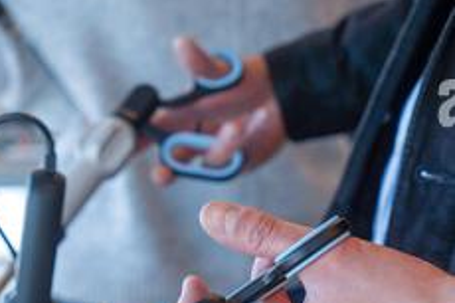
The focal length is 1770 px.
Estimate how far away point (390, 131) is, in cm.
146.4
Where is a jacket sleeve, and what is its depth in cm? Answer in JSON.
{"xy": [337, 68], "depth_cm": 170.1}
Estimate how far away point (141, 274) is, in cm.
186.2
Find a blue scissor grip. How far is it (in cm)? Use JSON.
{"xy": [198, 167], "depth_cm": 170.1}
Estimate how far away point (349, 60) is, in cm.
170.1
